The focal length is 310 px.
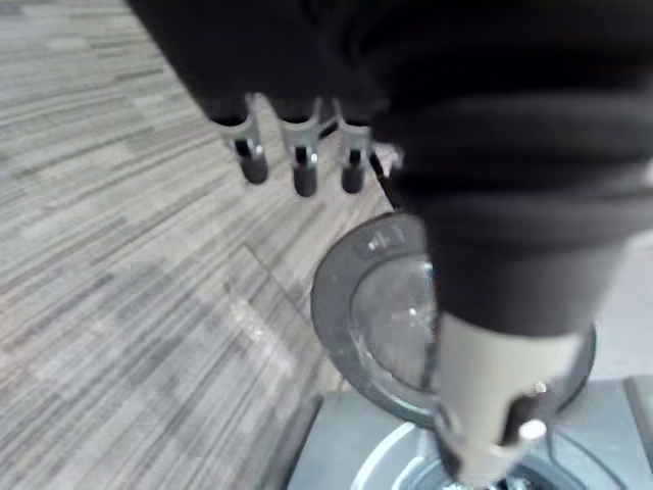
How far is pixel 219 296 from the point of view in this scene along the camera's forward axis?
0.70 m

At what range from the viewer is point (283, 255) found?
904mm

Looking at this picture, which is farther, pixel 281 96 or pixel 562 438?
pixel 562 438

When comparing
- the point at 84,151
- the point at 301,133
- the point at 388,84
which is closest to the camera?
the point at 388,84

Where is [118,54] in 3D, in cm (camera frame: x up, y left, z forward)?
(42.9, 47.1, 67.5)

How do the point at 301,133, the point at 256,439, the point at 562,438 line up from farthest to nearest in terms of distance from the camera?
the point at 256,439 → the point at 562,438 → the point at 301,133

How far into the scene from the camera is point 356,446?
68.6cm

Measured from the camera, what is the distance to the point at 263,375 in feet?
2.41

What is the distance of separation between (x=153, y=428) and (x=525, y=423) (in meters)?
0.64

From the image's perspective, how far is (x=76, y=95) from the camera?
58.2 centimetres

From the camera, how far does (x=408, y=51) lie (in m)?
0.04

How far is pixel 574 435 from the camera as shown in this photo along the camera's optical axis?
0.48 meters

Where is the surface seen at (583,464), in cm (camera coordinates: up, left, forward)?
(-31.9, -37.1, 45.3)

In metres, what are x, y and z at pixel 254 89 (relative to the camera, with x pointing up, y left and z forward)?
(0.040, 0.020, 0.077)

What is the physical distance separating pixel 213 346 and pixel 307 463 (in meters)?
0.36

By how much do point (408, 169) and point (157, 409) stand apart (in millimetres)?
655

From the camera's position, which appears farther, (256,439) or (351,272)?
(256,439)

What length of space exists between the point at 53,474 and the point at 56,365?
14.7cm

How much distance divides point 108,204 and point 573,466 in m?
0.89

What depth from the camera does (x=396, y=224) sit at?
1.485 ft

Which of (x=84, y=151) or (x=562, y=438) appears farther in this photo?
(x=84, y=151)

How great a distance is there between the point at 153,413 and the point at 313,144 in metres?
0.59

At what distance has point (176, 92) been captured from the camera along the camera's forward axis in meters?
0.77
